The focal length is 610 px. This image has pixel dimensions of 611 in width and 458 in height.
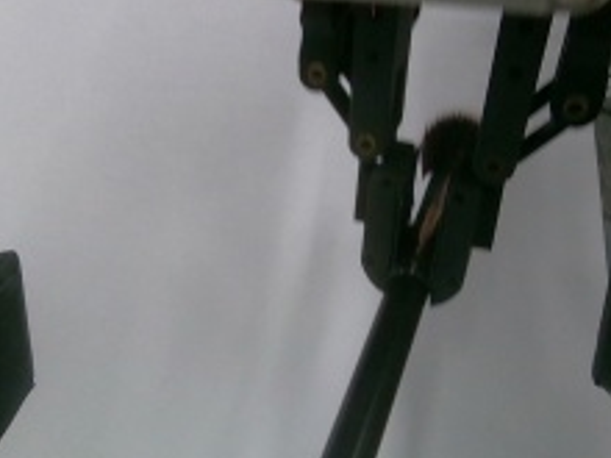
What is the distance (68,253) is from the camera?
0.837 ft

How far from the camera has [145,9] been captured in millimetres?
349

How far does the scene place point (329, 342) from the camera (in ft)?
0.778

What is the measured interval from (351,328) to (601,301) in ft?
0.332

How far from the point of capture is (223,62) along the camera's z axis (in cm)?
32.5

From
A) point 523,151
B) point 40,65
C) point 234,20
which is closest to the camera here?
point 523,151

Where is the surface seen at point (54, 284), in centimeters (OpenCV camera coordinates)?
(-10.7, 2.4, 24.6)

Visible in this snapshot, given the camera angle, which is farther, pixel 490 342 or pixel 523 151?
pixel 490 342

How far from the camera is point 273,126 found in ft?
0.983

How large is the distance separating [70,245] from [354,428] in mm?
168

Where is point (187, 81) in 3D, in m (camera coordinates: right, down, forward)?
(-0.063, -0.078, 0.316)

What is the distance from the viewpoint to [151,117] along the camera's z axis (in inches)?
11.85

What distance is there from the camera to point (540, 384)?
23.1 centimetres

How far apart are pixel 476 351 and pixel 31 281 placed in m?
0.184

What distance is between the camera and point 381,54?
0.481 feet

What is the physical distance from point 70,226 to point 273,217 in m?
0.091

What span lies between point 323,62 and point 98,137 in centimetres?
17.9

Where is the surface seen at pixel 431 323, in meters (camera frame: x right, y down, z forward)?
(0.049, 0.037, 0.243)

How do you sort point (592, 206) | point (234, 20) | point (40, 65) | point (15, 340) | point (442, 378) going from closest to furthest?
point (15, 340) → point (442, 378) → point (592, 206) → point (40, 65) → point (234, 20)

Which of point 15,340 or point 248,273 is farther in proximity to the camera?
point 248,273

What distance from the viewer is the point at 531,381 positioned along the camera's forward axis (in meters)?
0.231

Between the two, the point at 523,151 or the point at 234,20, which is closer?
the point at 523,151

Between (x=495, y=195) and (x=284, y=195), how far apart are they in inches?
5.15
